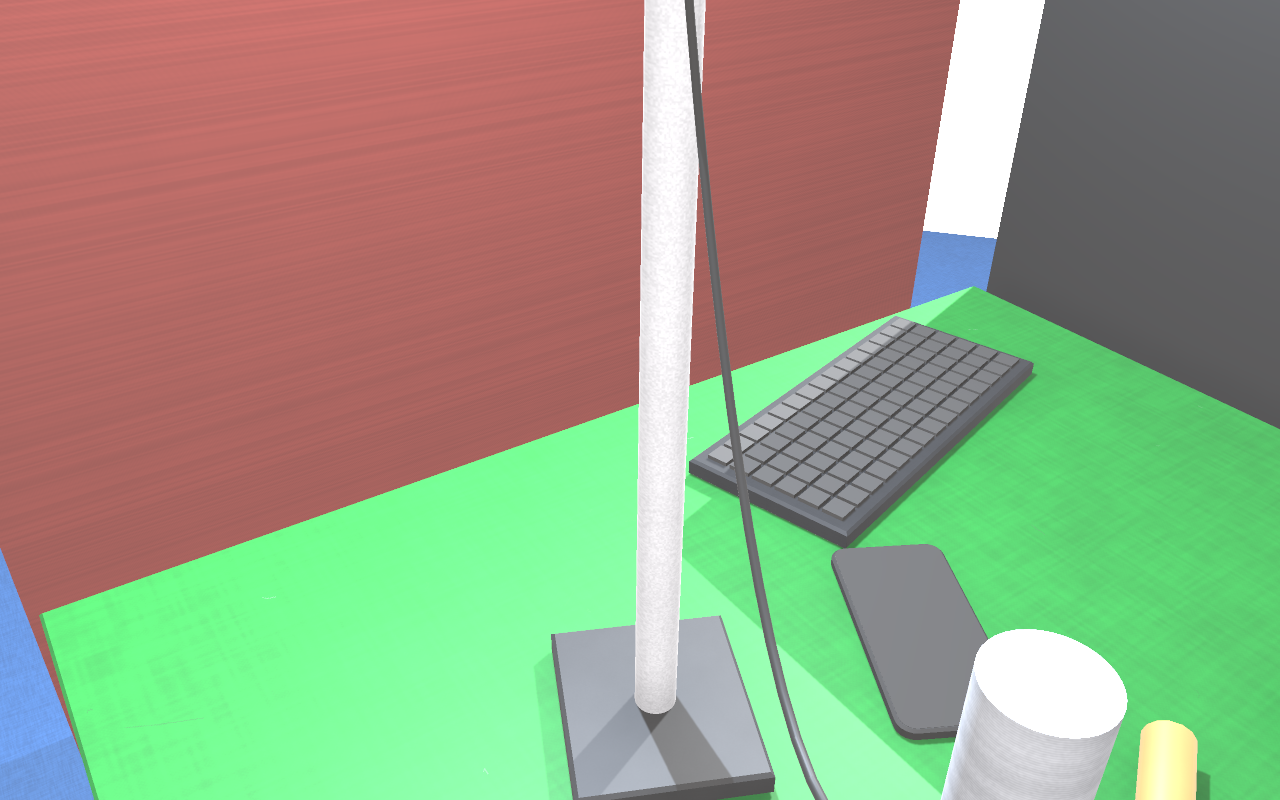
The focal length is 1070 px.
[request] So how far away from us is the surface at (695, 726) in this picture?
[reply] Depth: 55.8 centimetres.
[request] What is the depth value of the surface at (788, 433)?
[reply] Roughly 79.1 centimetres from the viewpoint.
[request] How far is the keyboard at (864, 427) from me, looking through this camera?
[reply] Depth: 79.9 centimetres.
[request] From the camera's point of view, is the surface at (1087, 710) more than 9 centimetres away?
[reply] Yes.
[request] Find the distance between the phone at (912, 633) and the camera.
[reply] The phone at (912, 633) sits about 62.8 centimetres away.
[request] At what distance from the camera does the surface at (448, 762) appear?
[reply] 55.5 centimetres.
